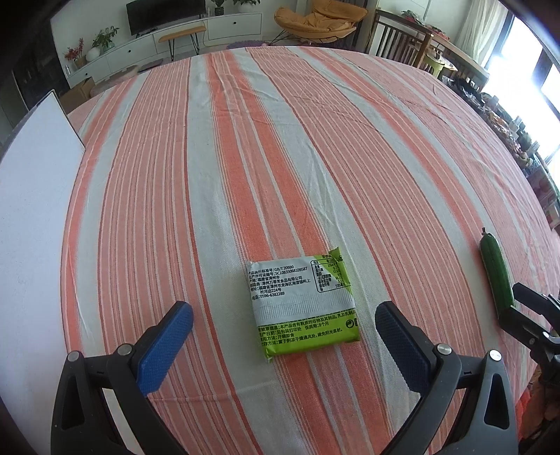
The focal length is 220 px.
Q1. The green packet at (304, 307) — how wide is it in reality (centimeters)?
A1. 5.2 centimeters.

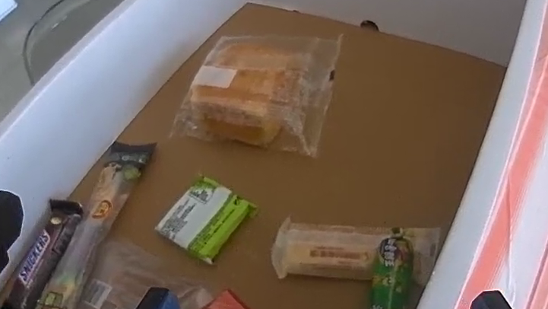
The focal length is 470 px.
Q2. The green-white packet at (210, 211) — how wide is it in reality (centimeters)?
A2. 5.1 centimeters.

